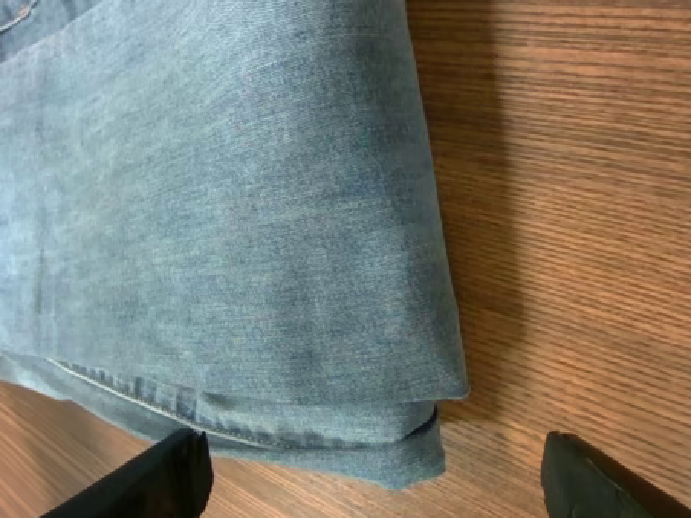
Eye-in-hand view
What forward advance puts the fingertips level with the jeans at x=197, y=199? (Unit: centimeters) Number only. 12.1
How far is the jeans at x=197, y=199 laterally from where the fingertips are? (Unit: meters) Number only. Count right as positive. -0.072
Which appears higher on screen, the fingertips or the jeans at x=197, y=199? the jeans at x=197, y=199
